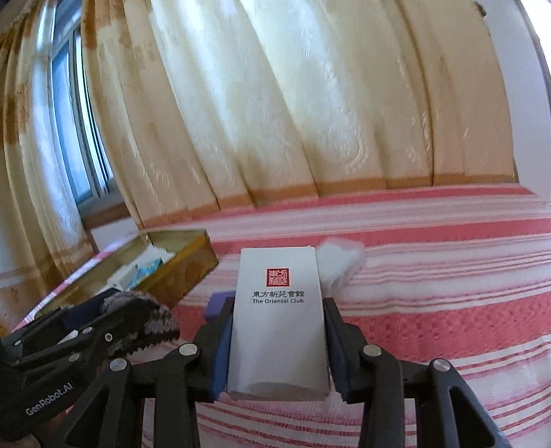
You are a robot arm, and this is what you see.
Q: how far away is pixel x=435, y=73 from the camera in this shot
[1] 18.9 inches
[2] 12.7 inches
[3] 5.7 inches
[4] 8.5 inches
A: 2
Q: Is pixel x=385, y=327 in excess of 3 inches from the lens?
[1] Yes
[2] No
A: 1
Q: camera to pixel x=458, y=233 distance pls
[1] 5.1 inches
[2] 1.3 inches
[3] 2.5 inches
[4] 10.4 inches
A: 4
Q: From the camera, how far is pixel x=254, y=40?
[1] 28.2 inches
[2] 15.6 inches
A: 2
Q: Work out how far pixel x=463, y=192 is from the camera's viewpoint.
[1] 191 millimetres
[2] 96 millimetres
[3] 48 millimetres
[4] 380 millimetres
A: 4
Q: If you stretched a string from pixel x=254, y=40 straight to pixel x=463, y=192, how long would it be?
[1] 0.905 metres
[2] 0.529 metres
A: 2
